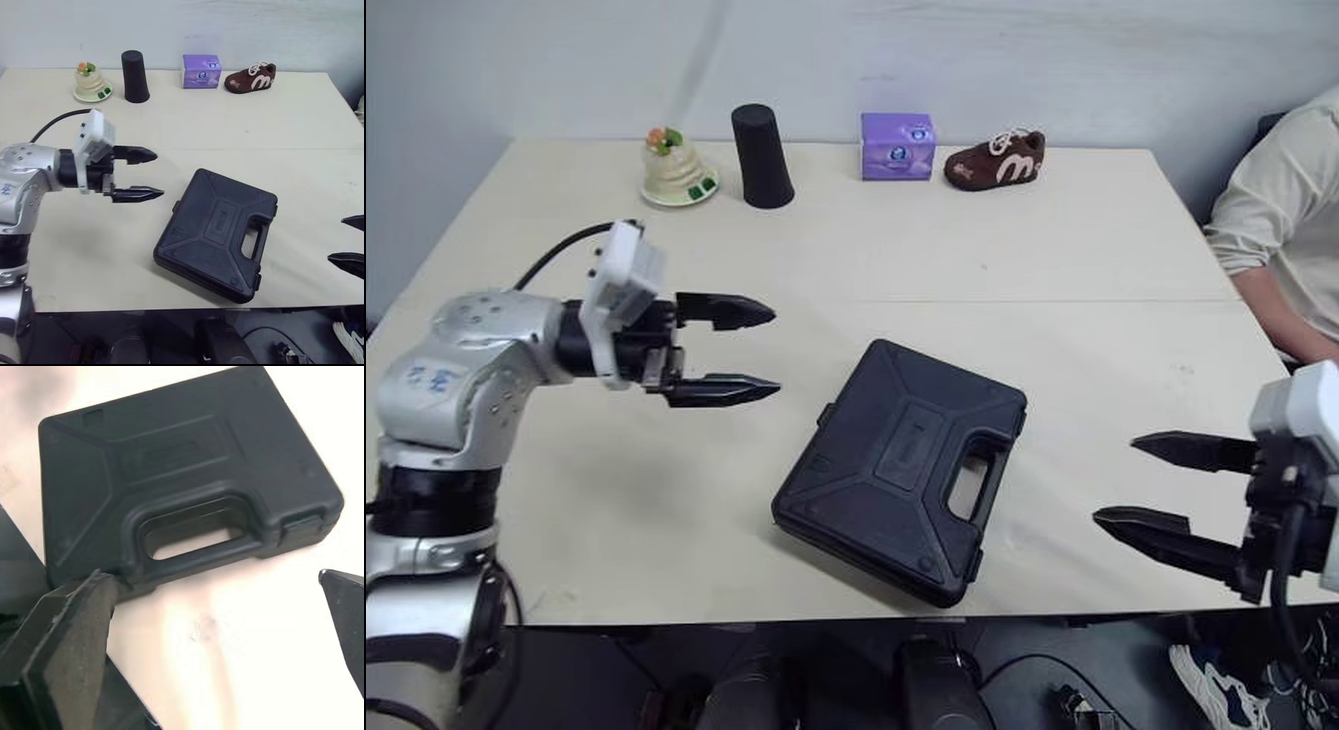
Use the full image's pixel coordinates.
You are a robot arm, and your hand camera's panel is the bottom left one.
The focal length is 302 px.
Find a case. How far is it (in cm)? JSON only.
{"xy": [184, 495], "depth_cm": 21.8}
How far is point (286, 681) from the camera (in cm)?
21.6
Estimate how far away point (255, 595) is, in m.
0.246
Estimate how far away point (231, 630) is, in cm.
23.7
